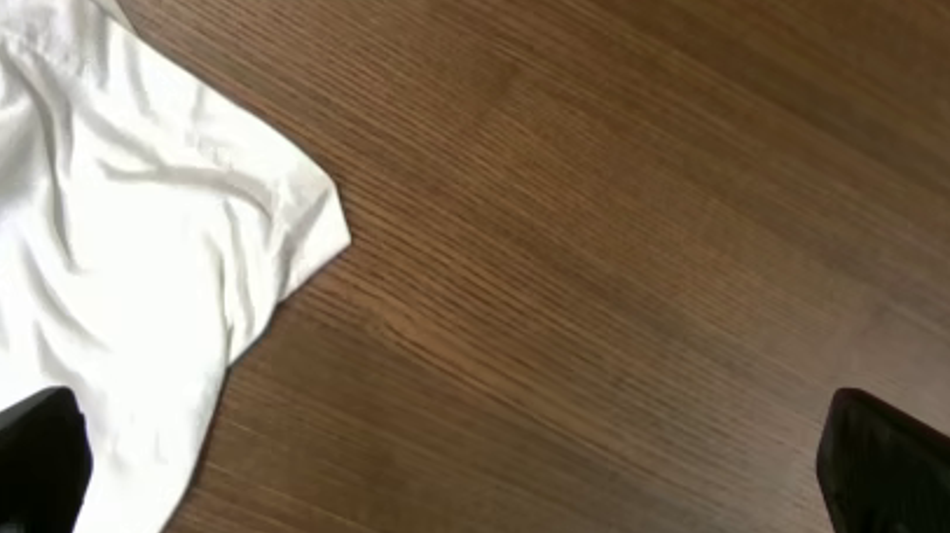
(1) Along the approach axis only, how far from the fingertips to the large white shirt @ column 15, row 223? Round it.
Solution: Around 12 cm to go.
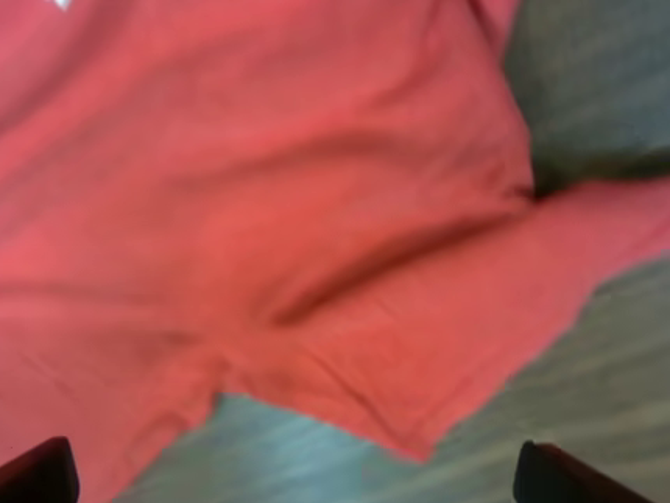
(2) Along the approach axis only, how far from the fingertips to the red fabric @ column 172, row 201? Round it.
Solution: Around 16 cm to go.
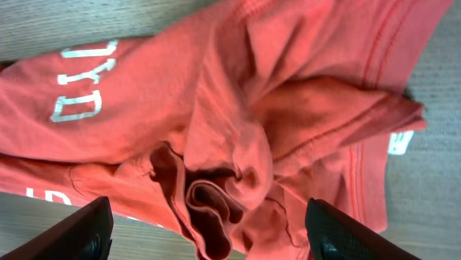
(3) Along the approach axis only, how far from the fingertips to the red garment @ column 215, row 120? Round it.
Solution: Around 6 cm to go.
